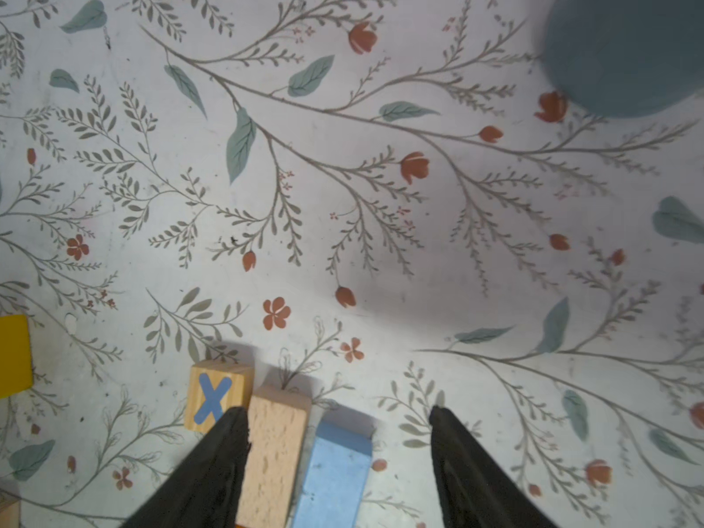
> Estimate depth: pixel (x=470, y=292). Roughly is fine.
155 mm
> Estimate the true distance between pixel (x=371, y=329) and pixel (x=250, y=307). Roughly is fine.
68 mm
> Let me know the depth of pixel (x=238, y=127). Roughly is fine.
165 mm
> So how far away from us is pixel (x=413, y=117) in this picture? Roughly is fine.
159 mm
> What depth would a depth sensor at the camera report for pixel (x=117, y=49)? Roughly is fine.
172 mm
